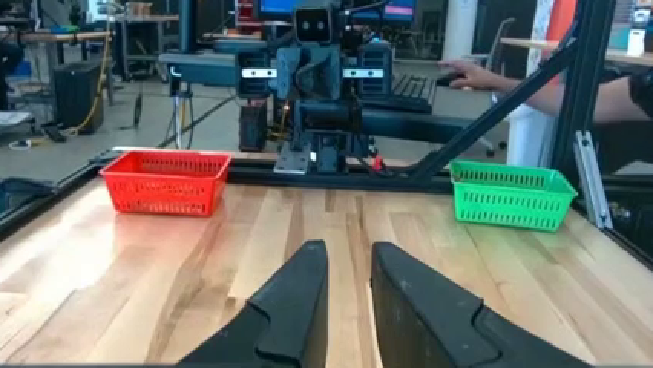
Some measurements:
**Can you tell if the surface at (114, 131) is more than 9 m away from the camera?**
No.

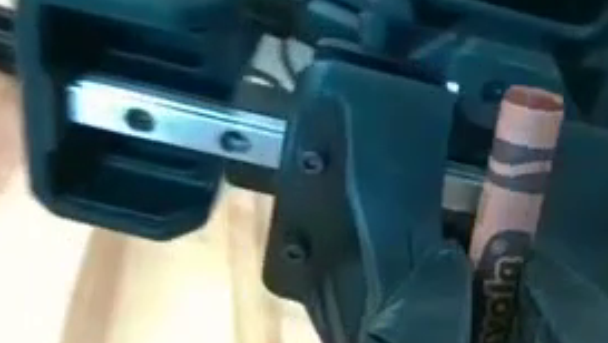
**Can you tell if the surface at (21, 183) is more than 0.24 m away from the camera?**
Yes.

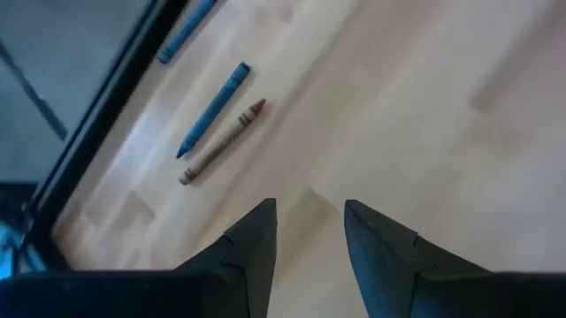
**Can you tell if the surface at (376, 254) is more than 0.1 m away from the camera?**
No.

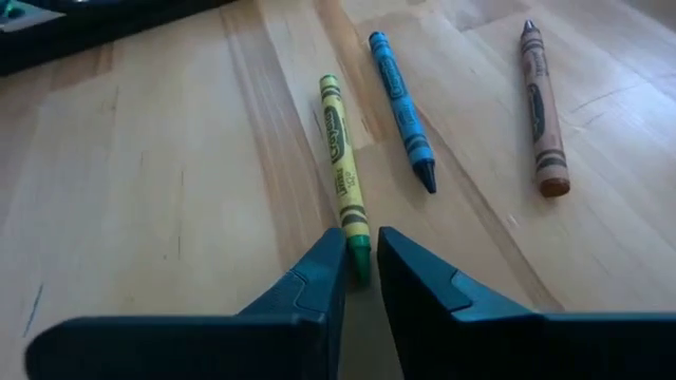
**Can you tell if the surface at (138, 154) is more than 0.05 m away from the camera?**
Yes.

